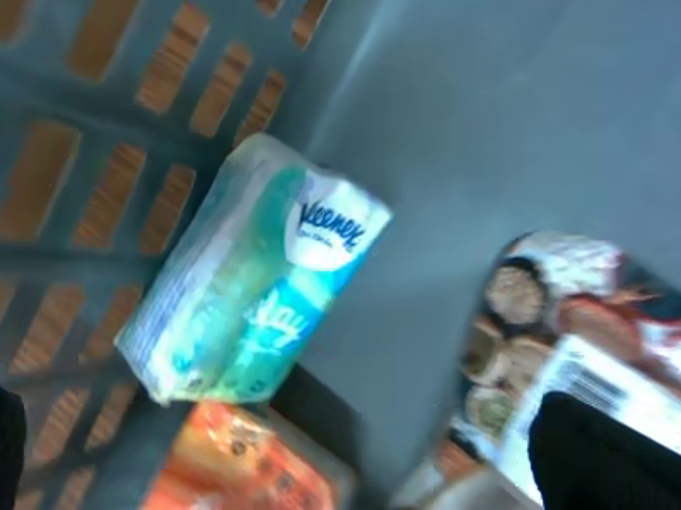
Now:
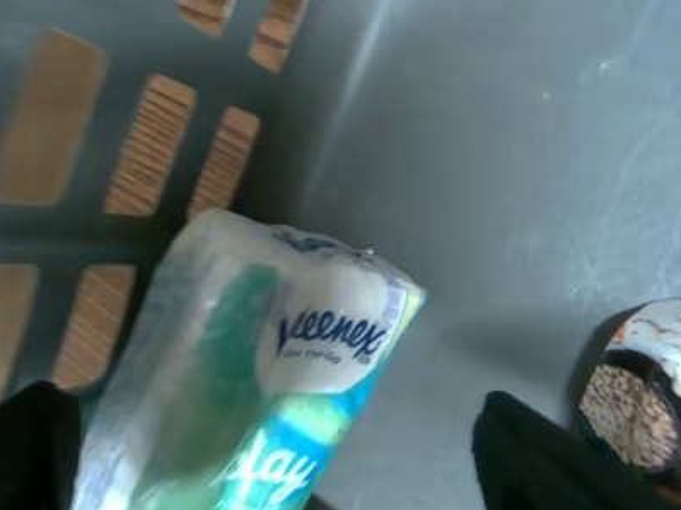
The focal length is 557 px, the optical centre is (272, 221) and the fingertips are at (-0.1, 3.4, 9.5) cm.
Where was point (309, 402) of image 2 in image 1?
[310, 274]
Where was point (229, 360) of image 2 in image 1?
[270, 225]
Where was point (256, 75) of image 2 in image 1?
[290, 51]
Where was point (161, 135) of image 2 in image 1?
[226, 85]
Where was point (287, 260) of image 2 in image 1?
[311, 167]
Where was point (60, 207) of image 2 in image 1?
[167, 115]
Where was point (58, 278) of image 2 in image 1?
[156, 166]
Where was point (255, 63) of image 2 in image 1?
[290, 42]
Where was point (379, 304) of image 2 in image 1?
[363, 211]
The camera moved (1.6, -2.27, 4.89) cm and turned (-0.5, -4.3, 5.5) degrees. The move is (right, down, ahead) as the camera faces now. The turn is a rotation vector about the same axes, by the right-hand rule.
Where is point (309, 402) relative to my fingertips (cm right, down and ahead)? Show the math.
In image 1: (310, 274)
Lens distortion: small
Corrected for the turn = (310, 274) rotated by (0.5, 4.3, -5.5) degrees = (357, 264)
Shift in y = 264 - 402 = -138 px
Pixels from centre = 264 - 221 = 43 px
Depth = (focal length × move down - pixels from centre × move ahead) / shift = (557 × (-2.27) - 43 × 4.89) / (-138) = (-1264.39 - 210.27) / (-138) = -1474.66 / (-138) = 10.7 cm
Right of the camera = (x - centre x) × depth / focal length = (309 - 272) × 10.7 / 557 = 0.7 cm
Down from the camera = (y - centre y) × depth / focal length = (402 - 221) × 10.7 / 557 = 3.5 cm
Offset = (right, down, depth) - fingertips = (0.7, 3.5, 10.7) - (-0.1, 3.4, 9.5) = (0.8, 0.1, 1.2) cm
Between the fingers? maybe
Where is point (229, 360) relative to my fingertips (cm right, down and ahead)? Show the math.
In image 1: (270, 225)
Lens distortion: small
Corrected for the turn = (270, 225) rotated by (0.5, 4.3, -5.5) degrees = (312, 218)
Shift in y = 218 - 360 = -142 px
Pixels from centre = 218 - 221 = -3 px
Depth = (focal length × move down - pixels from centre × move ahead) / shift = (557 × (-2.27) - (-3) × 4.89) / (-142) = (-1264.39 - (-14.67)) / (-142) = -1249.72 / (-142) = 8.8 cm
Right of the camera = (x - centre x) × depth / focal length = (229 - 272) × 8.8 / 557 = -0.7 cm
Down from the camera = (y - centre y) × depth / focal length = (360 - 221) × 8.8 / 557 = 2.2 cm
Offset = (right, down, depth) - fingertips = (-0.7, 2.2, 8.8) - (-0.1, 3.4, 9.5) = (-0.6, -1.2, -0.7) cm
Between the fingers? maybe
